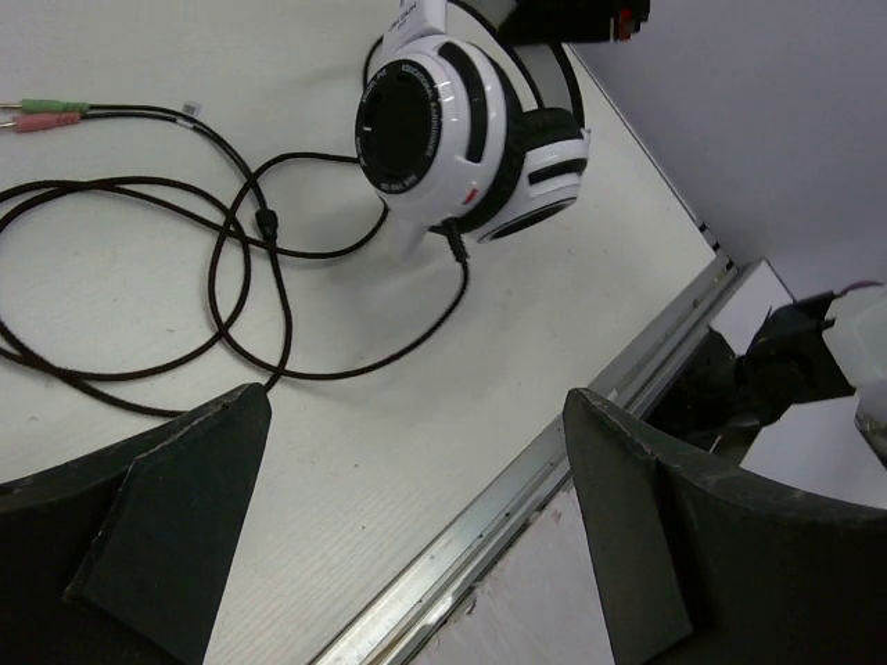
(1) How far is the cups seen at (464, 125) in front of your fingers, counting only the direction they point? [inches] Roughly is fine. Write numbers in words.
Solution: Six inches.
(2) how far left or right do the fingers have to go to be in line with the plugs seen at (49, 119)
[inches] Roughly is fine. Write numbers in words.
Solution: Left by nine inches.
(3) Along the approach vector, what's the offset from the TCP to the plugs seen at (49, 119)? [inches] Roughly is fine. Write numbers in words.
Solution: Nine inches.
